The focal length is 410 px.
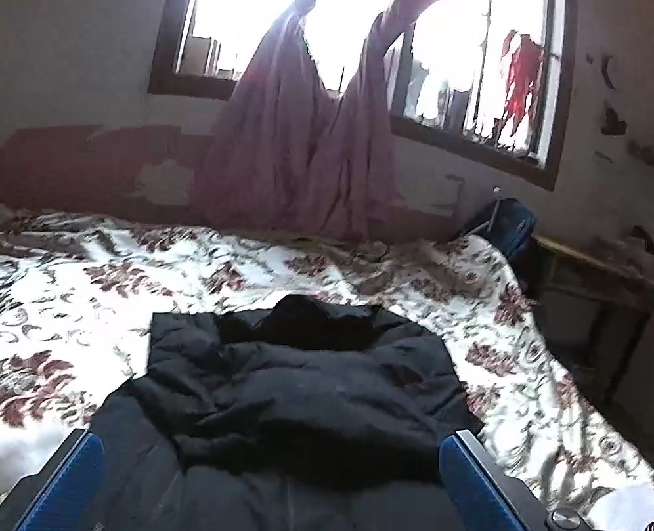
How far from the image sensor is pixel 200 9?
1.204m

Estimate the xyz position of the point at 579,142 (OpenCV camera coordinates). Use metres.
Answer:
(1.306, -0.658, 1.698)

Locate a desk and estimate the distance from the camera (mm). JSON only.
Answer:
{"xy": [594, 281], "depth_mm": 1498}

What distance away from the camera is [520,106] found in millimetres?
1612

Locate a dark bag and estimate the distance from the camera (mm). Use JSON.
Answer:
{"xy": [509, 228], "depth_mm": 1471}

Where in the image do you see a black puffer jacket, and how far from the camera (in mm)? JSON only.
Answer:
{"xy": [299, 465], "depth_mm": 380}

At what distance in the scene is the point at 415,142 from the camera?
5.009 feet

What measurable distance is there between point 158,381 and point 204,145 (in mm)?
1050

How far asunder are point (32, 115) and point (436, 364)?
1.520 meters

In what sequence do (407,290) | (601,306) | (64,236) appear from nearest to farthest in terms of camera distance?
(64,236) < (407,290) < (601,306)

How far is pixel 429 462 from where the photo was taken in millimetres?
380

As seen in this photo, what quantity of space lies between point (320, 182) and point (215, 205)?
37.9cm

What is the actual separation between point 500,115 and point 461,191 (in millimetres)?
444

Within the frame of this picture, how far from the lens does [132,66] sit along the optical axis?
3.858 feet

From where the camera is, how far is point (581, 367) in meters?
1.943

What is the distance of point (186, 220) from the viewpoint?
138.1 cm

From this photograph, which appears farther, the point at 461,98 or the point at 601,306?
the point at 601,306

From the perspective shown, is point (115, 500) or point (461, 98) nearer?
point (115, 500)

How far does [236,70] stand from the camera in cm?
132.1

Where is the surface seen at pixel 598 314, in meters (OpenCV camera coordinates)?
(1.694, 0.238, 2.057)
